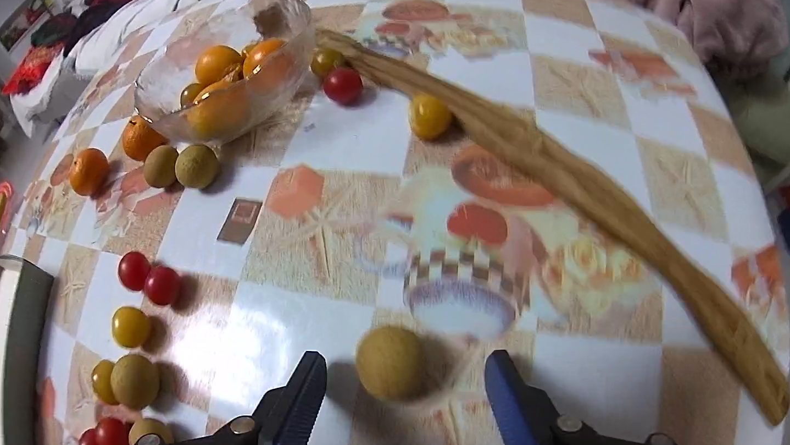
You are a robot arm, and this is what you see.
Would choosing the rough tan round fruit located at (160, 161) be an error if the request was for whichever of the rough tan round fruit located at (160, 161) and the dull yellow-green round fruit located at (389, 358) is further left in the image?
no
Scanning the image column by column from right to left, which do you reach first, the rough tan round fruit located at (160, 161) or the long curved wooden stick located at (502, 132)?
the long curved wooden stick
